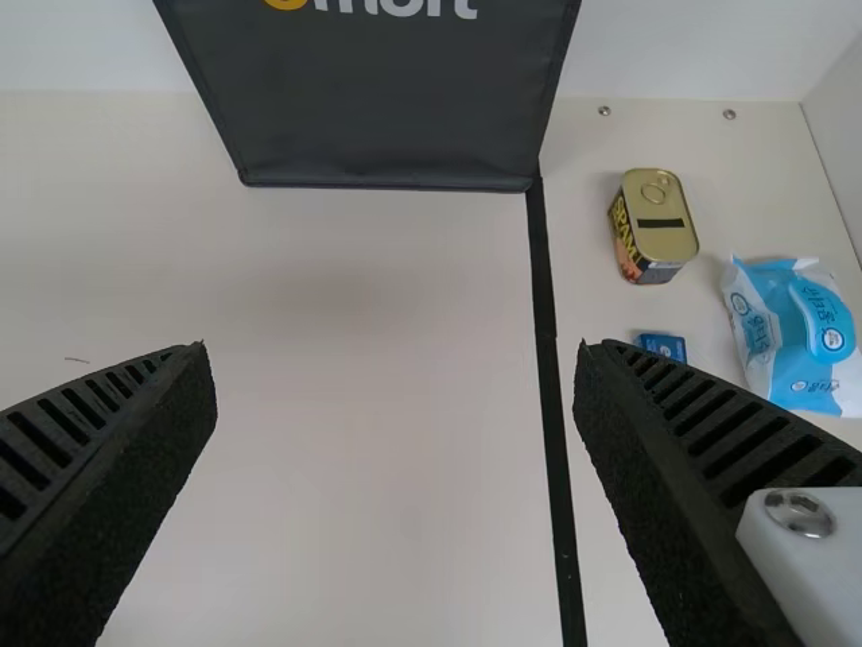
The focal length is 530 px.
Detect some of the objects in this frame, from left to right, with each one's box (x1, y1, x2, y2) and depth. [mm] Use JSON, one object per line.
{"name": "black fabric bin", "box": [155, 0, 579, 193], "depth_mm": 439}
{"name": "spam can", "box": [609, 168, 699, 284], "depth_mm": 463}
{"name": "small blue box", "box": [634, 333, 687, 364], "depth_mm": 455}
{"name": "blue wet wipes pack", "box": [722, 257, 862, 418], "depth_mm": 409}

